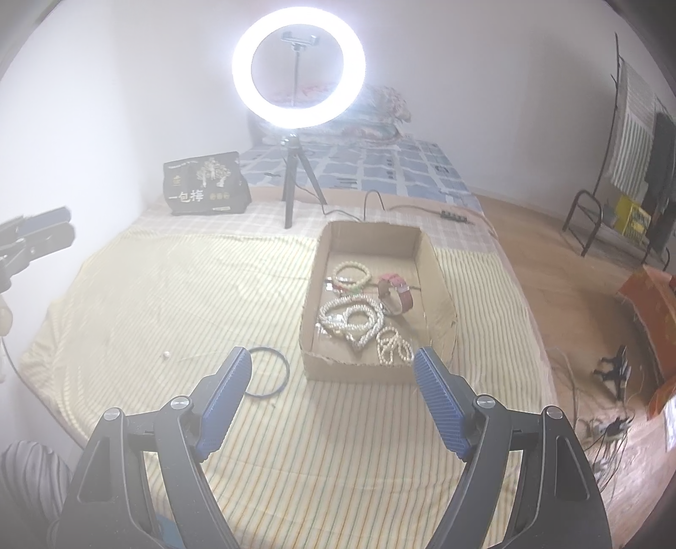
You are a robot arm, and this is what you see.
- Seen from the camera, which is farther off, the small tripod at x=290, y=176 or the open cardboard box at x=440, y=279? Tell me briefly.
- Probably the small tripod.
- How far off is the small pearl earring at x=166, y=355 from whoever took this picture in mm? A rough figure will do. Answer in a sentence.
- The small pearl earring at x=166, y=355 sits about 300 millimetres away.
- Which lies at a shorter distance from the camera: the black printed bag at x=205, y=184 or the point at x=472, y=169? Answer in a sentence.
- Pretty sure it's the black printed bag at x=205, y=184.
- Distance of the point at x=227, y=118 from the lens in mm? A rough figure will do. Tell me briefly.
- Depth: 915 millimetres.
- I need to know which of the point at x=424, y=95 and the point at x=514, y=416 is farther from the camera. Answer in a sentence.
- The point at x=424, y=95 is deeper.
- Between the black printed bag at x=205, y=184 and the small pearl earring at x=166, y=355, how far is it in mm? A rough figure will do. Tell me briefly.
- Somewhere around 433 millimetres.
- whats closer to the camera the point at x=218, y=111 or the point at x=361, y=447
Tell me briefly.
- The point at x=361, y=447, I think.
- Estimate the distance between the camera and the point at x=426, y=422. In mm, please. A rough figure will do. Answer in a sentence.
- The point at x=426, y=422 sits about 244 millimetres away.
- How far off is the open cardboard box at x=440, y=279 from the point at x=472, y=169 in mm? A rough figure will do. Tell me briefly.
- Roughly 1586 millimetres in a straight line.
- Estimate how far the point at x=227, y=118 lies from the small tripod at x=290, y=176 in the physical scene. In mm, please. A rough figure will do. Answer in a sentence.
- It's about 741 millimetres.
